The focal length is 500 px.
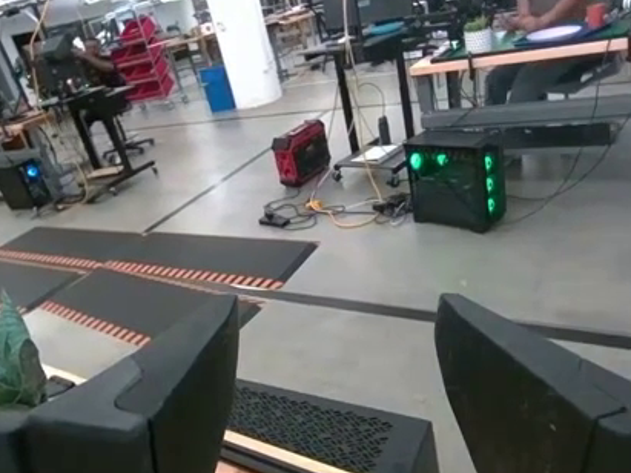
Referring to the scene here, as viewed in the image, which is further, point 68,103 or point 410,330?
point 68,103

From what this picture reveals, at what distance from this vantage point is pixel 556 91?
10.404 feet

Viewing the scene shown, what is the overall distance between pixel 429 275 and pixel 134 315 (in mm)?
1795

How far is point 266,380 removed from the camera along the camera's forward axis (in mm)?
2236

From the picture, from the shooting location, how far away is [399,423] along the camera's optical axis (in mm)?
1020

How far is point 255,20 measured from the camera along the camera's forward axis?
6069mm

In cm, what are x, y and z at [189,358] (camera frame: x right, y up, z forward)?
(-1.9, -1.8, 7.3)

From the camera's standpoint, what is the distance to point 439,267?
109.67 inches

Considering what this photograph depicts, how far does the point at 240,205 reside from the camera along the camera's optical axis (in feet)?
14.30

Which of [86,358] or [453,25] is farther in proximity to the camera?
[453,25]

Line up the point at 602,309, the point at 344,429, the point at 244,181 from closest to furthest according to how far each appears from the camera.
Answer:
the point at 344,429 → the point at 602,309 → the point at 244,181

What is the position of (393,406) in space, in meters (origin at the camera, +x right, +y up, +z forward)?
(0.302, -0.658, 1.951)

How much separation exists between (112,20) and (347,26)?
394.9cm

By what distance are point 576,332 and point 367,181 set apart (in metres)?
2.34

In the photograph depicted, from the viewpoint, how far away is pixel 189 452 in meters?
0.07

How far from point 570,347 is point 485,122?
176.2 cm

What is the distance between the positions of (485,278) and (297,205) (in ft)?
6.07

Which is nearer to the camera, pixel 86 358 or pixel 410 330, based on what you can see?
pixel 410 330

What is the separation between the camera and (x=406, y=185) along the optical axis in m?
3.90

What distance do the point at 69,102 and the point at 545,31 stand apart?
467.5cm

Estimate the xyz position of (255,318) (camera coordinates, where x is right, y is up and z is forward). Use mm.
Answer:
(-330, -449, 2715)

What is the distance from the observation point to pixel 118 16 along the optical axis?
19.741 ft

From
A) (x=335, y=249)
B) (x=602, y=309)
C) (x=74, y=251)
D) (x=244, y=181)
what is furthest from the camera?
(x=244, y=181)
